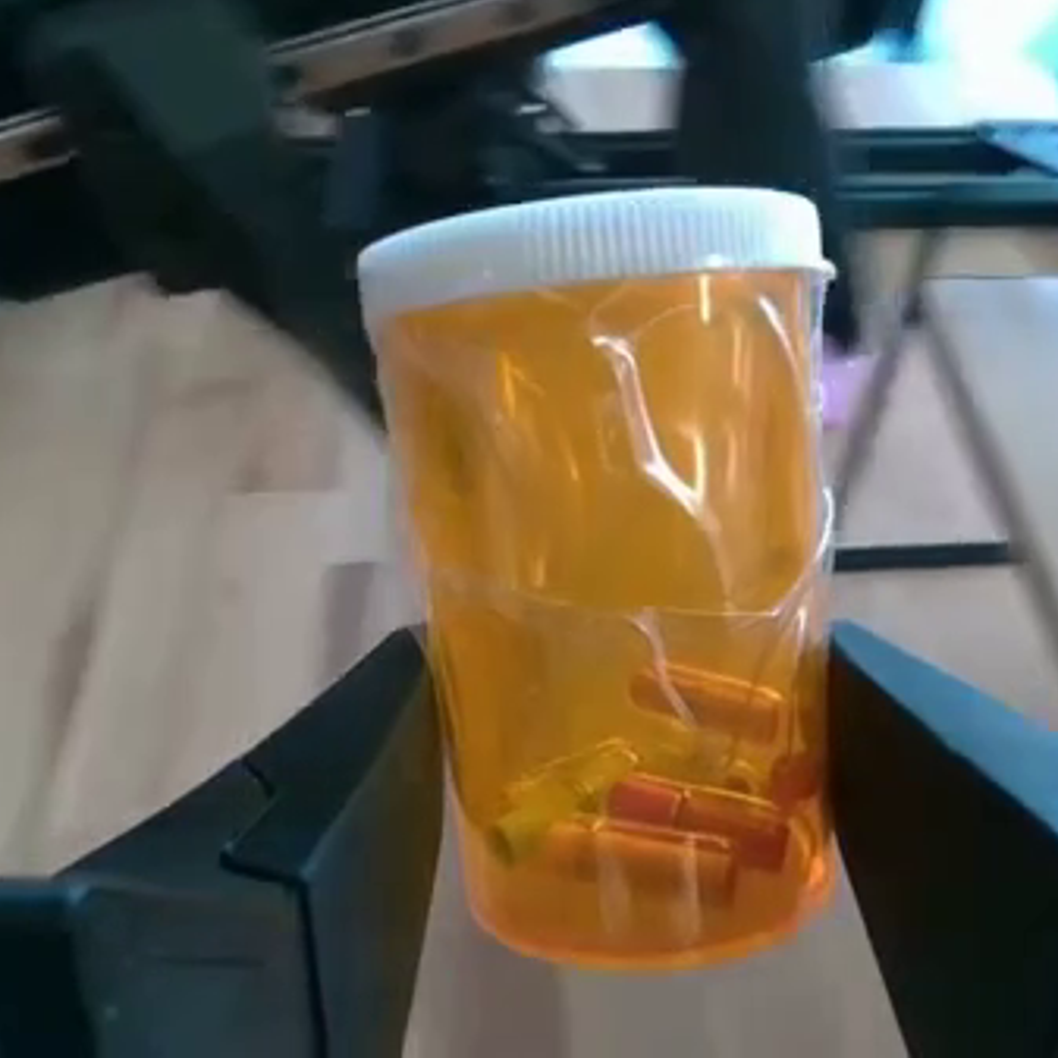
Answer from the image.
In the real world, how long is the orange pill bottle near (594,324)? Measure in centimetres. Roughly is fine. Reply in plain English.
The length of the orange pill bottle near (594,324) is about 7 centimetres.
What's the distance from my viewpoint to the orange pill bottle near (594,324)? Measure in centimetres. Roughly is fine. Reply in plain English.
Seen from the camera, the orange pill bottle near (594,324) lies at a depth of 9 centimetres.
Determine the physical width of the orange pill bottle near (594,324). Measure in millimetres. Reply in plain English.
The orange pill bottle near (594,324) has a width of 36 millimetres.
